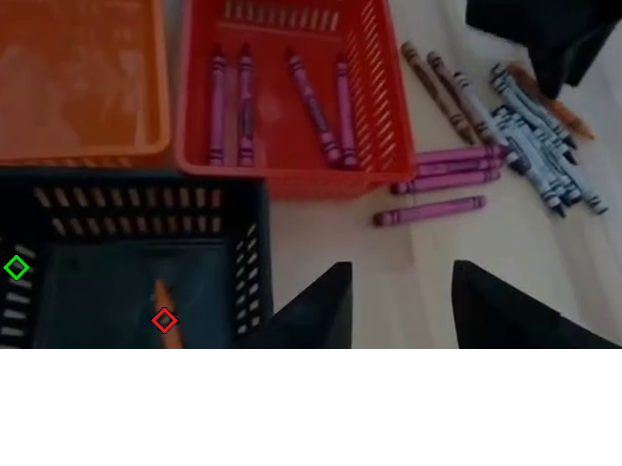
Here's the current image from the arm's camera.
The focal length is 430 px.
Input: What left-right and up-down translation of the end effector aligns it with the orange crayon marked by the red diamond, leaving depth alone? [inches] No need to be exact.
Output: left 4, down 3
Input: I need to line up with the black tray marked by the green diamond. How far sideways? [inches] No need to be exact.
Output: left 6
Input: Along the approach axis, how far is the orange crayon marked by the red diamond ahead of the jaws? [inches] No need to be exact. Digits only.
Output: 3
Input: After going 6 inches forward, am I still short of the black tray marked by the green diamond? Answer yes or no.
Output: No
